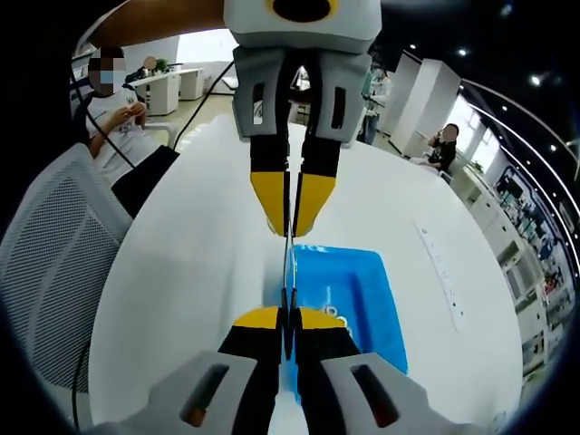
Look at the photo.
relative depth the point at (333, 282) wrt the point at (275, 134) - 14.4 cm
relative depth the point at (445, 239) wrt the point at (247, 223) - 11.8 cm
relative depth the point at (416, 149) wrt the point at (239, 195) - 284.9 cm
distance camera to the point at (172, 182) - 30.3 cm
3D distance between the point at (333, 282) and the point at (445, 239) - 40.0 cm
